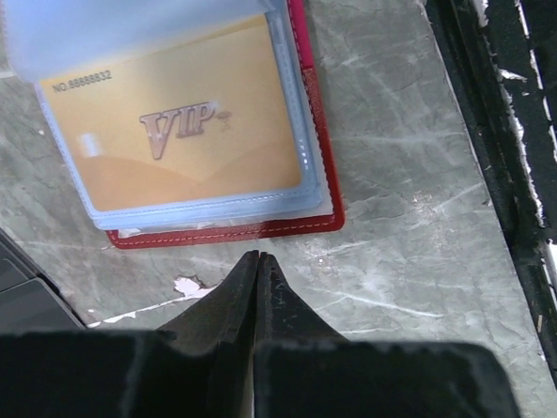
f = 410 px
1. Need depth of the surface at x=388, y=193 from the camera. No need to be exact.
14 cm or so.
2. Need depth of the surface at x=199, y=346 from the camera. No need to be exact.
7 cm or so.
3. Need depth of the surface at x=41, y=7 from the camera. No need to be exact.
13 cm or so.
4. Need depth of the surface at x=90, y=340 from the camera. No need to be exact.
3 cm or so.
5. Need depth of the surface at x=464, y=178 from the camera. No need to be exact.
13 cm or so.
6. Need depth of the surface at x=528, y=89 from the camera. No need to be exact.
11 cm or so.
